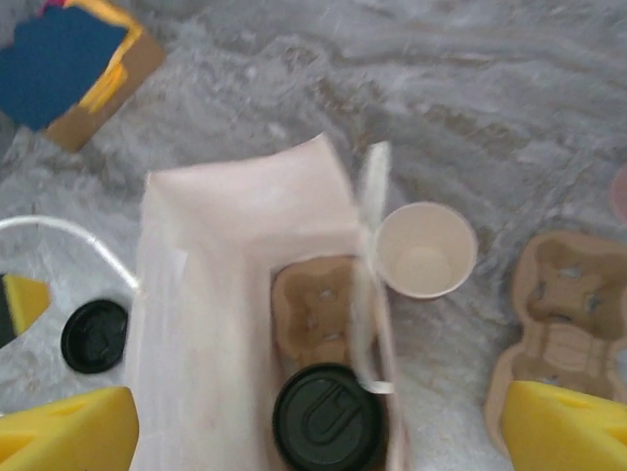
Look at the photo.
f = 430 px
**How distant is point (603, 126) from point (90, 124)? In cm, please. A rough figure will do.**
67 cm or so.

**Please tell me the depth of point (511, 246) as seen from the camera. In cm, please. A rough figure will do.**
It's roughly 45 cm from the lens.

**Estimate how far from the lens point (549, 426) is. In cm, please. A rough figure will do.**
8 cm.

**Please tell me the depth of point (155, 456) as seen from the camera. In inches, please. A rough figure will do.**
9 in from the camera.

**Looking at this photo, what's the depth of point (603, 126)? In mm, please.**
I'd estimate 469 mm.

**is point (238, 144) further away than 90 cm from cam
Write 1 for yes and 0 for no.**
0

